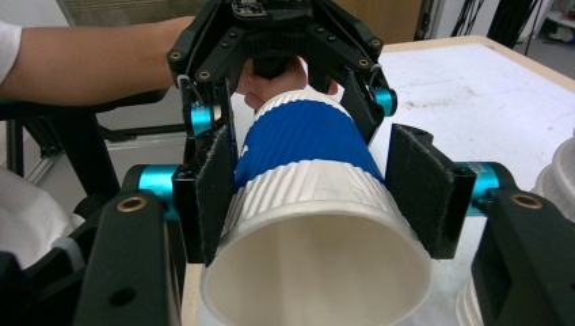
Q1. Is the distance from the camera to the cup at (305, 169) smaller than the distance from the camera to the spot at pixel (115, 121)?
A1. yes

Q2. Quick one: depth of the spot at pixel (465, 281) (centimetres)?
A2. 21.9

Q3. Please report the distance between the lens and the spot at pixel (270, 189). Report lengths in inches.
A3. 3.4

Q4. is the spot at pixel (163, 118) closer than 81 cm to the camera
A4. no

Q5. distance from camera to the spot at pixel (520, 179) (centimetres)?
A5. 29.4

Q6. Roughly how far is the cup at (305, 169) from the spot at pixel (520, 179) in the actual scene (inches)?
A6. 12.1

